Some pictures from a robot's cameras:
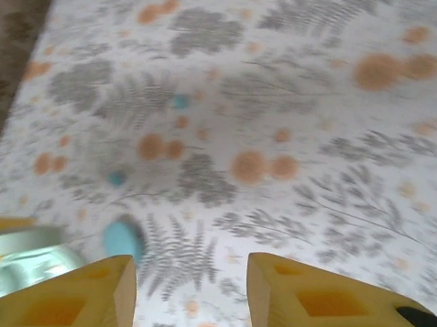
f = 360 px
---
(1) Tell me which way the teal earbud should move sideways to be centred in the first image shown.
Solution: Right.
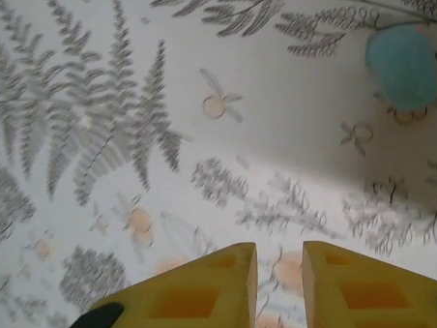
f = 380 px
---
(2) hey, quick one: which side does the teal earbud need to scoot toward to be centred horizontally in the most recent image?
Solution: Left.
